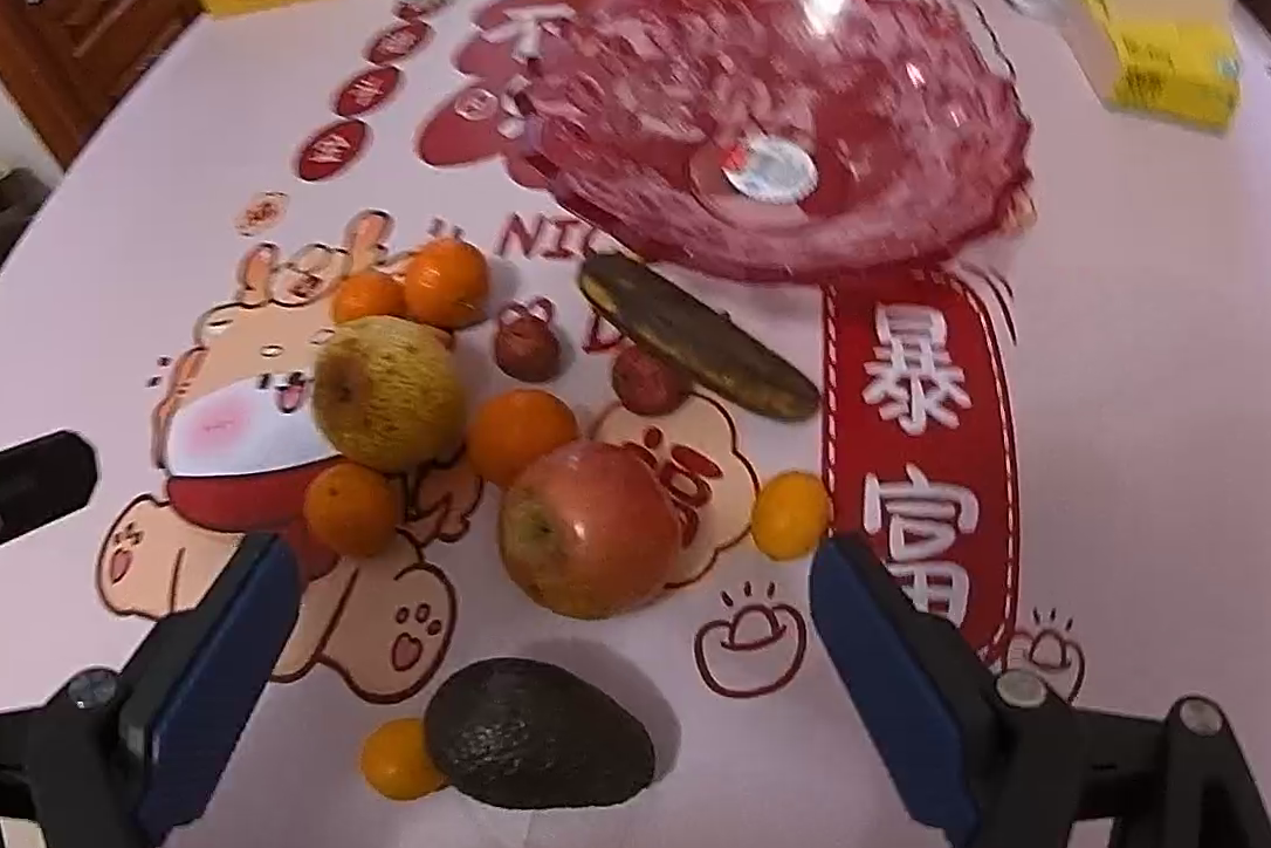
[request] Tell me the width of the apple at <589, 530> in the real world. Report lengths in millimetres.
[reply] My estimate is 65 mm.
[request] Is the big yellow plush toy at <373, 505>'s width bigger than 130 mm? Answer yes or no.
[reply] I can't find the big yellow plush toy in this picture.
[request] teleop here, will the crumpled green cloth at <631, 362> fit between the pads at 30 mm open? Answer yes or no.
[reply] I don't see a crumpled green cloth.
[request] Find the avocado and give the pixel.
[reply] <541, 731>
